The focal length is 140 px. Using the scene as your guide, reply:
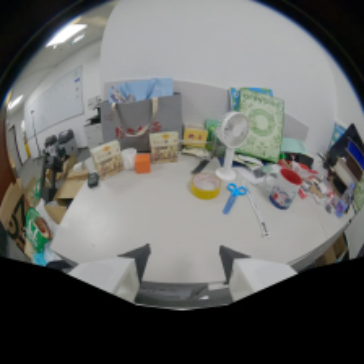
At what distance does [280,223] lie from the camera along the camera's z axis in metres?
0.294

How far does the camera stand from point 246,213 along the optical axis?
330 mm

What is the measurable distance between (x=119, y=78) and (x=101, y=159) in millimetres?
418

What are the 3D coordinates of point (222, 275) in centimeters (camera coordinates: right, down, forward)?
(7.2, 16.9, 21.1)

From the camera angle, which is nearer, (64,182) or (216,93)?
(216,93)

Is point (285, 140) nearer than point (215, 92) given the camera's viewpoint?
No

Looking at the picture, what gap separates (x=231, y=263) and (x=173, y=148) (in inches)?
17.46

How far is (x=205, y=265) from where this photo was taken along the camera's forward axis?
0.756 feet

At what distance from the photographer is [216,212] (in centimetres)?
33.9

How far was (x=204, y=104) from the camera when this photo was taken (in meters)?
0.555

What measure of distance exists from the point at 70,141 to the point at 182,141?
288.4cm

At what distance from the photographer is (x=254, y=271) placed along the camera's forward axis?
0.228 feet

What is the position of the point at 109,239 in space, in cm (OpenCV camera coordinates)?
(-16.0, 12.6, 26.8)

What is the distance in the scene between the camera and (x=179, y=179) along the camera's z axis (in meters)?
0.444

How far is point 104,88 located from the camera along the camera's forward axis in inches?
18.98

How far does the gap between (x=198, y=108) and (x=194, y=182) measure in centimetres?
37.1

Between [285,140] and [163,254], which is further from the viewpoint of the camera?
[285,140]

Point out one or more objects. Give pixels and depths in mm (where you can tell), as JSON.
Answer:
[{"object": "small white fan", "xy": [234, 133], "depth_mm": 356}, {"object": "white table", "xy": [139, 223], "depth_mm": 309}, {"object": "orange block", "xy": [143, 163], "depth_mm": 450}, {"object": "yellow tape roll", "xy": [205, 186]}]
